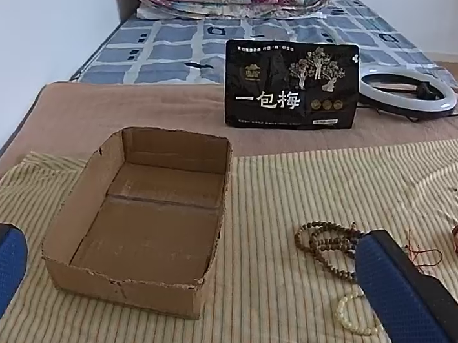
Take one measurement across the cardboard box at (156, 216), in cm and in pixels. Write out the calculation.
Actual size ≈ 18.7 cm
Edges: (68, 197), (220, 231)
Size in the image = √((220 - 68)² + (231 - 197)²) = 156 px
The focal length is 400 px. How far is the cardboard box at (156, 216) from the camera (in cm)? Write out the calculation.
Distance from the camera = focal length · actual size / size in the image = 400 · 18.7 / 156 = 47.9 cm
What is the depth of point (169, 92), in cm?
82.1
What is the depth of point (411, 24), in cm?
179.7
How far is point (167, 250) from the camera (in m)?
0.443
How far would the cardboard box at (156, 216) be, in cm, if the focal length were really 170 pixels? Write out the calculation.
Distance from the camera = focal length · actual size / size in the image = 170 · 18.7 / 156 = 20.4 cm
